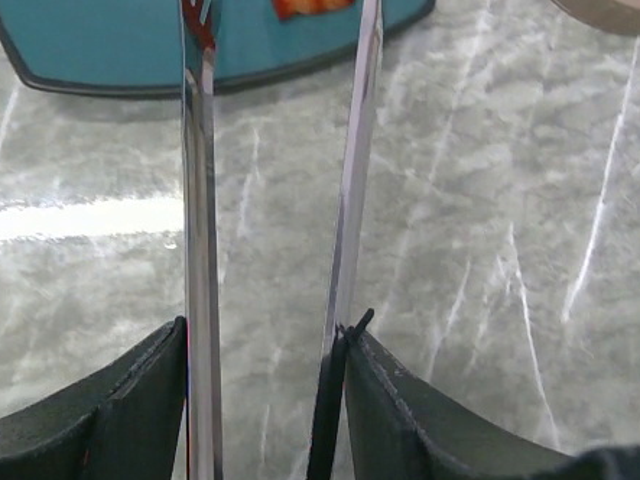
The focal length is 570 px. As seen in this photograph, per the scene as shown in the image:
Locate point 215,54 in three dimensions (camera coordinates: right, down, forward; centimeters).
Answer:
(-4.2, -7.4, 22.8)

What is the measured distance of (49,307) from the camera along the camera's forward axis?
22.2 cm

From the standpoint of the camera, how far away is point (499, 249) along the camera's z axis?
25.4 cm

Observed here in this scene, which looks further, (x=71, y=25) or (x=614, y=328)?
(x=614, y=328)

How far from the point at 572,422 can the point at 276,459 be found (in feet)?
0.429

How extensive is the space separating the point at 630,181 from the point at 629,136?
21 millimetres

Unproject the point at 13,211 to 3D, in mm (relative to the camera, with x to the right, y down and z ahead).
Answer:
(-125, -12, 225)

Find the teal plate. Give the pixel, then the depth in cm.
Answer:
(104, 6), 22.4 cm

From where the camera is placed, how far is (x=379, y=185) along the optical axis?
249 millimetres

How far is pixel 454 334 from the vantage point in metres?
0.246

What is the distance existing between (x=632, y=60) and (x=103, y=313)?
0.265 meters

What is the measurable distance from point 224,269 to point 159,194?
0.042 m

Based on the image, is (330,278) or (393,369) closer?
(393,369)

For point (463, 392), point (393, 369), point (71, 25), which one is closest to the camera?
point (393, 369)

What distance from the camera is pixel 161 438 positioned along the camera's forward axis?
0.114 m

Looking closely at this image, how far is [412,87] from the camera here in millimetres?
257

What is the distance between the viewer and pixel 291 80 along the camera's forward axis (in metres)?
0.249

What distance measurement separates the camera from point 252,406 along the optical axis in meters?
0.230
